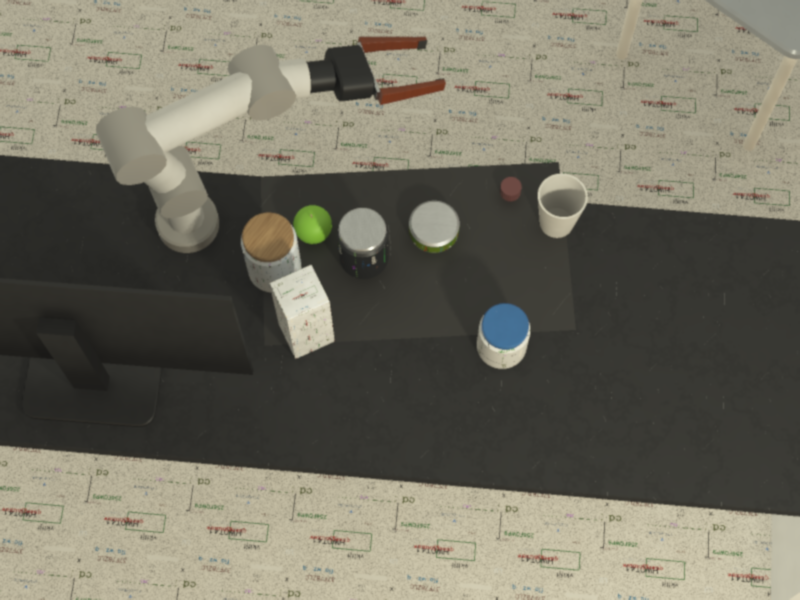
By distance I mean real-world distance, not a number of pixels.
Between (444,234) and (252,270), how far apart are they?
12.96 inches

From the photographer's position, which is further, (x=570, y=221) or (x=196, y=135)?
(x=570, y=221)

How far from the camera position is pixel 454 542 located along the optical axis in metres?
3.217

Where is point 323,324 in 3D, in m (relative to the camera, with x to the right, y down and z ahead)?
(-0.122, 0.039, 2.388)

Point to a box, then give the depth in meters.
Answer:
(303,311), 2.303 meters

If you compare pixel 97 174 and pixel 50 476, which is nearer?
pixel 97 174

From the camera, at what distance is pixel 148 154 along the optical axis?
2.193 meters

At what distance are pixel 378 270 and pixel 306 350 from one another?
0.182 meters

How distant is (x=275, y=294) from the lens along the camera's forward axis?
231.3 cm

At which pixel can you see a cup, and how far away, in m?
(560, 204), 2.554 m

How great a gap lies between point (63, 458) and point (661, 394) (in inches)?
56.99

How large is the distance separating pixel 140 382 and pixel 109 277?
0.657ft

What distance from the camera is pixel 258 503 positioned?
3.248 meters

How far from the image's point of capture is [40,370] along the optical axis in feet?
8.062

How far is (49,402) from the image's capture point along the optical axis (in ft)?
7.998

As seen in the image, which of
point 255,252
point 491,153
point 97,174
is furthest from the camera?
point 491,153

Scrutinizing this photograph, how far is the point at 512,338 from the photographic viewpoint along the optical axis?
237.5 cm

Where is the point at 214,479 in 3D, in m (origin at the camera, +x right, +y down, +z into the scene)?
(-0.405, 0.392, 3.268)

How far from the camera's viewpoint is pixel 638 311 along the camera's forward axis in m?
2.503
